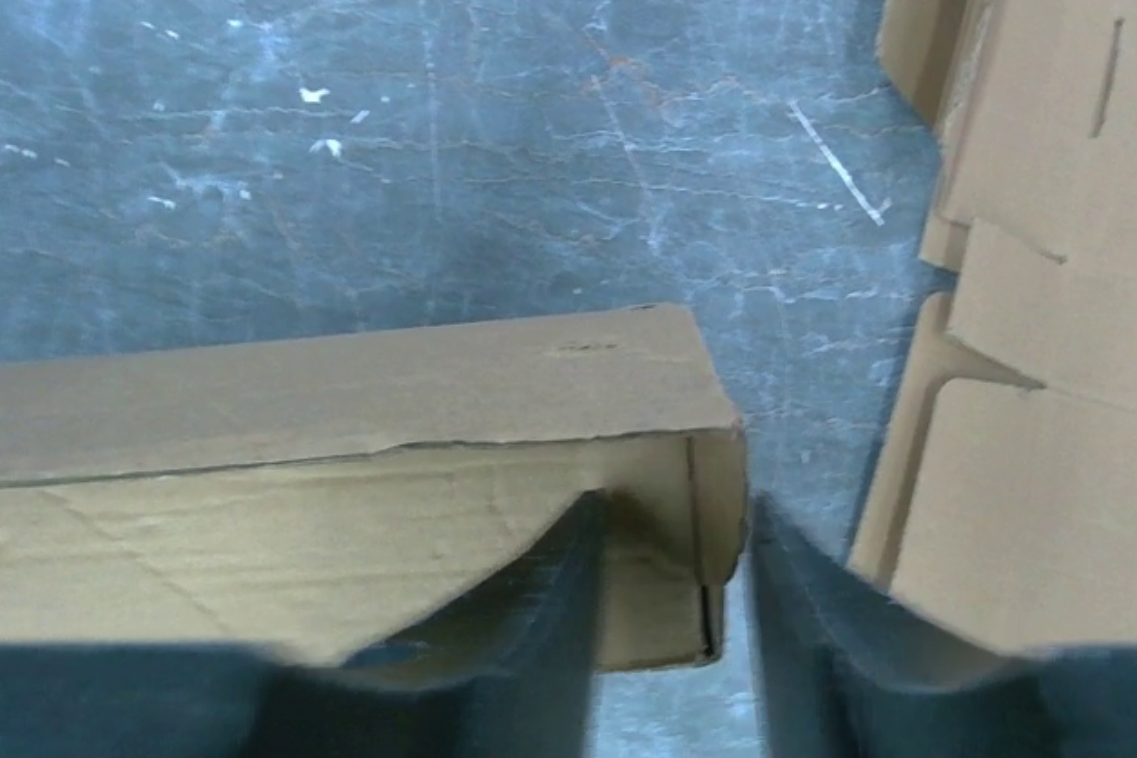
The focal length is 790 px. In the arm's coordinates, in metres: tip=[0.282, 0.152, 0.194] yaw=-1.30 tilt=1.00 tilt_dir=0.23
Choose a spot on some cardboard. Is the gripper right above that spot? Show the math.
Cardboard: at (267, 492)
Spot straight below the gripper: (675, 505)
Error right in the picture ≈ -0.073 m
Error up in the picture ≈ 0.003 m
Picture right, in the arm's axes = (cos(yaw), sin(yaw)) = (cos(-1.30), sin(-1.30)) = (0.267, -0.964)
Picture up, in the arm's axes = (-sin(yaw), cos(yaw)) = (0.964, 0.267)
Move = error right × picture right + error up × picture up = -0.073 × (0.267, -0.964) + 0.003 × (0.964, 0.267) = (-0.017, 0.071) m
New position = tip + move = (0.282, 0.152) + (-0.017, 0.071) = (0.265, 0.223) m
Distance to move = √((-0.017)² + 0.071²) = 0.073 m
Lined up (within 0.02 m)? 0.073 ≥ 0.02, so no
